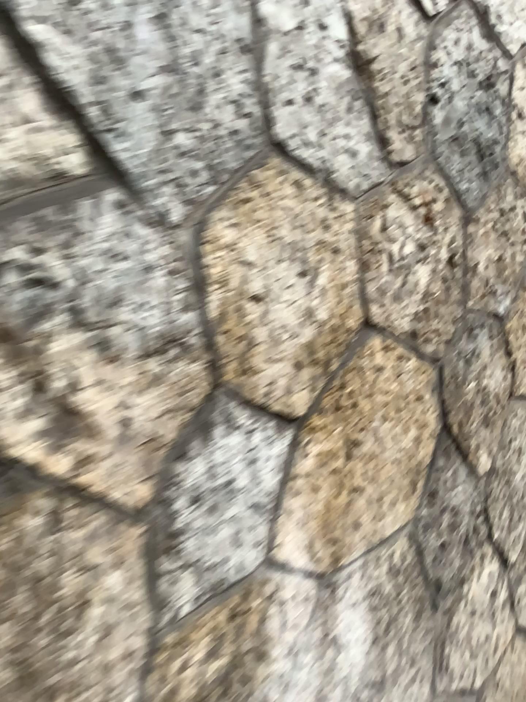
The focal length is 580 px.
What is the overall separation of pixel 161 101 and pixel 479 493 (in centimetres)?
123

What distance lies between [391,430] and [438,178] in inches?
21.9

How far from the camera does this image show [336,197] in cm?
104

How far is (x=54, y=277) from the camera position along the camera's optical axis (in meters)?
0.70

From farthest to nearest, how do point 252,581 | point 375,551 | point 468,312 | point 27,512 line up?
point 468,312
point 375,551
point 252,581
point 27,512

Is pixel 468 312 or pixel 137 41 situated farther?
pixel 468 312

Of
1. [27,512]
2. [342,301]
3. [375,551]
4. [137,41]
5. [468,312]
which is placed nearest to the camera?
[27,512]

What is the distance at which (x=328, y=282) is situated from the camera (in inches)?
40.9

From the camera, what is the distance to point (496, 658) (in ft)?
5.45

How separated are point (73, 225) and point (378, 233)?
2.06 feet

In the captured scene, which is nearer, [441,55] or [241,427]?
[241,427]

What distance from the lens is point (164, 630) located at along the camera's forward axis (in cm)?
85

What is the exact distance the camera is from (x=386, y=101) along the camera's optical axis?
1.12 metres

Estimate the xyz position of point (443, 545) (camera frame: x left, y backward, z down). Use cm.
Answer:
(-44, -140, 49)

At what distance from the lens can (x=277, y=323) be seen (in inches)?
37.7

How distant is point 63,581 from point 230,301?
1.46ft

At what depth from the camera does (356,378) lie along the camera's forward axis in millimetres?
1121

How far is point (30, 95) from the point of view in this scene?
26.5 inches

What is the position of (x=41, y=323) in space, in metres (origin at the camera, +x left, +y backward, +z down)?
(0.26, -0.69, -0.02)

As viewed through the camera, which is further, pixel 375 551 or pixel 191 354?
pixel 375 551

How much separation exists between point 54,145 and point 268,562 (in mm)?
728

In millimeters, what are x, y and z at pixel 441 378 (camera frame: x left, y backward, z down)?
(-412, -1335, 81)

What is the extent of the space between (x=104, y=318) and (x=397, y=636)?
39.6 inches
